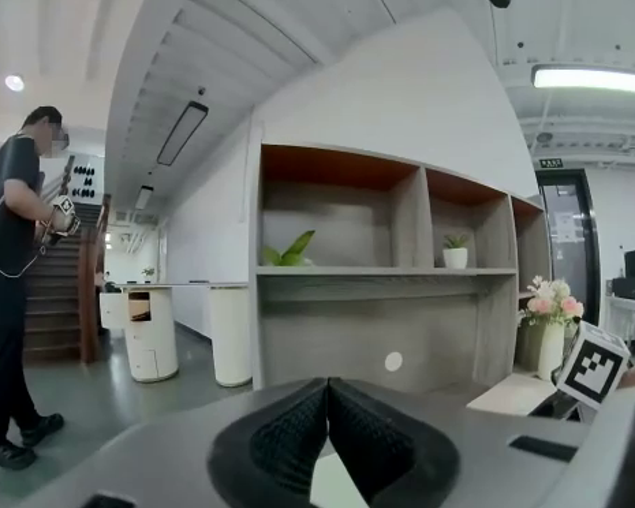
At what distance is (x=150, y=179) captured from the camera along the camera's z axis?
3035 millimetres

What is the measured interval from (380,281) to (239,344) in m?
1.25

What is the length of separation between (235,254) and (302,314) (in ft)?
5.21

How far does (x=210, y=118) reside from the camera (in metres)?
2.06

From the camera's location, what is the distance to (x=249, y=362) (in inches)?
53.05

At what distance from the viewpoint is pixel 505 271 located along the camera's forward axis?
1.320 feet

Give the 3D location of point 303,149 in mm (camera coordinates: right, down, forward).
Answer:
(-24, -182, 343)

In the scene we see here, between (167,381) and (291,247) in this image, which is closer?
(291,247)

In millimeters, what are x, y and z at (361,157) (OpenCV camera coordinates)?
(80, -181, 367)

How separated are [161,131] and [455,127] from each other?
302.9cm

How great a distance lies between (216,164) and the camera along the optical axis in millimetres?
2378

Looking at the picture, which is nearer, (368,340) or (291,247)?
(291,247)

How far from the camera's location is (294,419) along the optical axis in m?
0.07

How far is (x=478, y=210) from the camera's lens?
0.53 m

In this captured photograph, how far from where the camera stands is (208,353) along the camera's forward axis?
1.89 m

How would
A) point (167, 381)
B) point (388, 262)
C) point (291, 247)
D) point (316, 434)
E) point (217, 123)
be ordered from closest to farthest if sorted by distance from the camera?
1. point (316, 434)
2. point (291, 247)
3. point (388, 262)
4. point (167, 381)
5. point (217, 123)

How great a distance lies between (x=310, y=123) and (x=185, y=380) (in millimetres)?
2145
